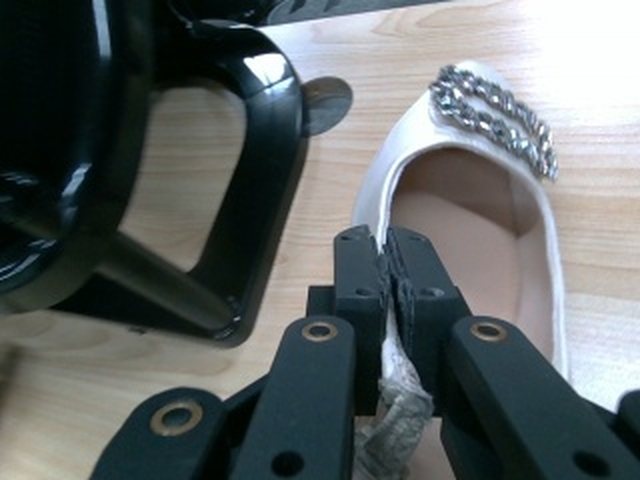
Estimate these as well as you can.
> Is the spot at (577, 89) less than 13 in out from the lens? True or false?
True.
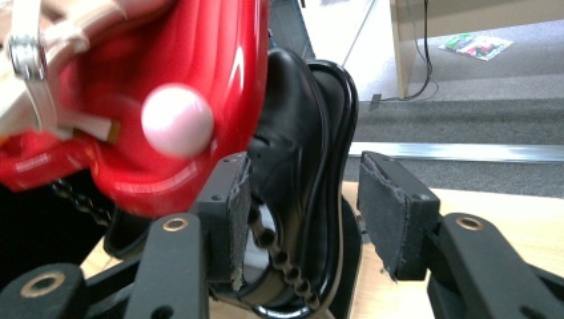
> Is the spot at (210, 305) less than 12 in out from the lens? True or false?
False.
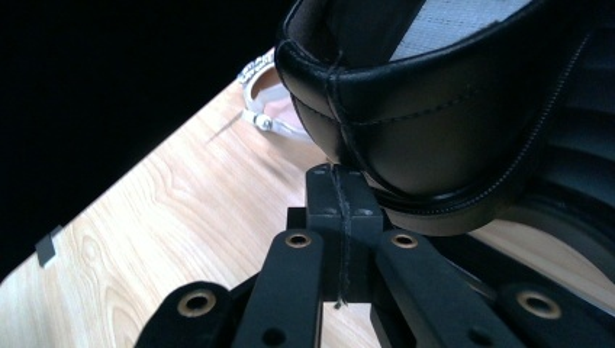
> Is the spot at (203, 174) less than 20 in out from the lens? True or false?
True.
